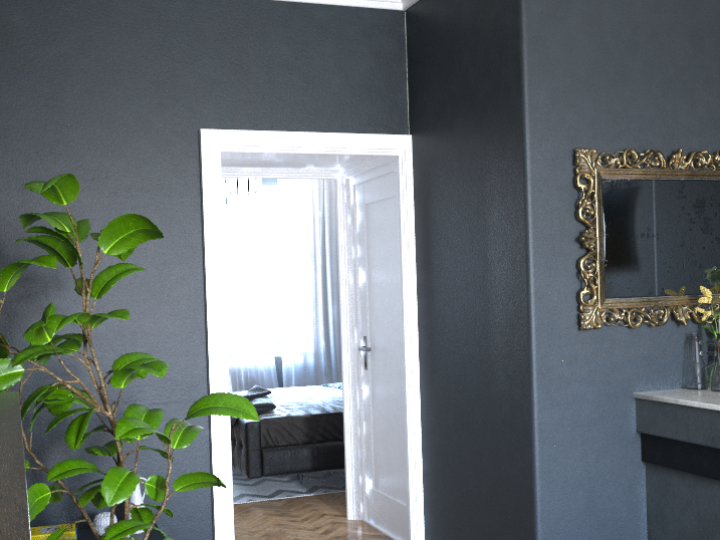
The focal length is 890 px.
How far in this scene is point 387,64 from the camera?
4.79 metres

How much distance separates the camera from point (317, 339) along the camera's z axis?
9351 millimetres

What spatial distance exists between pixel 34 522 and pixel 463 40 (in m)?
3.01

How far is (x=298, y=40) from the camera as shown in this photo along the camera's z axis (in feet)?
15.1

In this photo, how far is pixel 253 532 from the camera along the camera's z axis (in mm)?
5364

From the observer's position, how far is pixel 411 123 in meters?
4.79

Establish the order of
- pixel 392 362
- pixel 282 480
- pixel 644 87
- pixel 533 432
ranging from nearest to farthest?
pixel 533 432 < pixel 644 87 < pixel 392 362 < pixel 282 480

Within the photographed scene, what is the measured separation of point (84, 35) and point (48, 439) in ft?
6.27

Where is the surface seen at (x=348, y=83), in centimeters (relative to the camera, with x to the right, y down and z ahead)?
(-6, -97, 471)

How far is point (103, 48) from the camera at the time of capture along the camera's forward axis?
13.9 feet

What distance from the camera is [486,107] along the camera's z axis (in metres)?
4.05

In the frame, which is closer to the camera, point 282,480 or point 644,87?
point 644,87

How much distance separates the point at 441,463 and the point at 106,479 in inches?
80.5

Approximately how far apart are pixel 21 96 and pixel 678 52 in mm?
2984

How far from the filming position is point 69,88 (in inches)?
165

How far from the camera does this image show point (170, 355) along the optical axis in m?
4.31

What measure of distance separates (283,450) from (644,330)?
3.12 meters

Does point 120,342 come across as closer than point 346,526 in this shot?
Yes

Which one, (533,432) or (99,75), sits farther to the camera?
(99,75)

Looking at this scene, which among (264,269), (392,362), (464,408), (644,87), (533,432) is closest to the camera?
(533,432)

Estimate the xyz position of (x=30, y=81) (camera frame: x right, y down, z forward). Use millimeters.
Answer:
(-1530, -874, 4119)

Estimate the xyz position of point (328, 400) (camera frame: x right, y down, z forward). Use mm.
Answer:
(-244, 1025, 6916)

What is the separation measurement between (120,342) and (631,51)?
8.79ft
